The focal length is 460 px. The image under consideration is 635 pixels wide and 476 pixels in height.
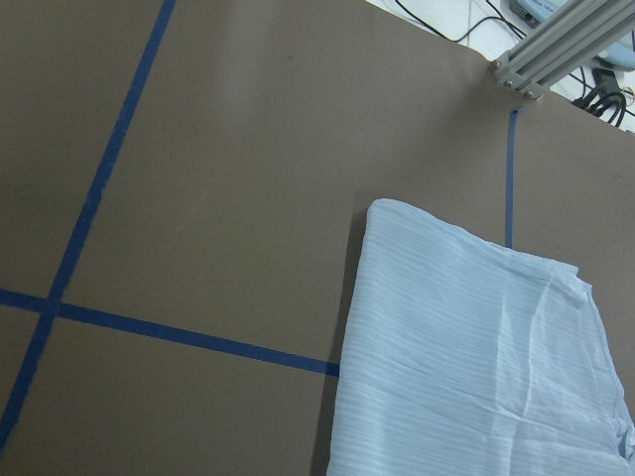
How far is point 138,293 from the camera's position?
0.341 metres

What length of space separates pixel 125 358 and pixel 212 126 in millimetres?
203

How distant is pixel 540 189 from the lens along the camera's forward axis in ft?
1.772

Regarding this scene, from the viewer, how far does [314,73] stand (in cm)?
46.1

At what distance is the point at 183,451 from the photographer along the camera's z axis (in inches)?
12.69

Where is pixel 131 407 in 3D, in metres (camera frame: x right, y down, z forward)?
(-0.129, 0.115, 0.318)

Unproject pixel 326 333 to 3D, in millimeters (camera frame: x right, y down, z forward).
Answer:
(7, 78, 388)

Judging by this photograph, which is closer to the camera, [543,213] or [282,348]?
[282,348]

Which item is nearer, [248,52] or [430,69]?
[248,52]

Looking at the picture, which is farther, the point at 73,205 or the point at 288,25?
the point at 288,25

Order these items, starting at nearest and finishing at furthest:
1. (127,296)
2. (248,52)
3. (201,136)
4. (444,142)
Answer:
(127,296)
(201,136)
(248,52)
(444,142)

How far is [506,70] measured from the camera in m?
0.544

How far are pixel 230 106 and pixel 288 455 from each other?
29.6 centimetres

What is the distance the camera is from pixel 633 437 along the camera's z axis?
47.9 cm

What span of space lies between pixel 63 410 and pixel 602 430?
493mm

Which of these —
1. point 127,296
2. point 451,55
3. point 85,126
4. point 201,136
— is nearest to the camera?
point 127,296

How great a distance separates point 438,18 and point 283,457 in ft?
2.158

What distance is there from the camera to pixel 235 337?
1.176 ft

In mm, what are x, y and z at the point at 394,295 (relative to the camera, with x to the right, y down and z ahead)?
(70, 50, 422)

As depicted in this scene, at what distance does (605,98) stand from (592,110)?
25mm

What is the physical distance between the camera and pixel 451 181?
491 millimetres

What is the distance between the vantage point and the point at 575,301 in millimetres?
510

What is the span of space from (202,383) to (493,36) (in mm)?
707
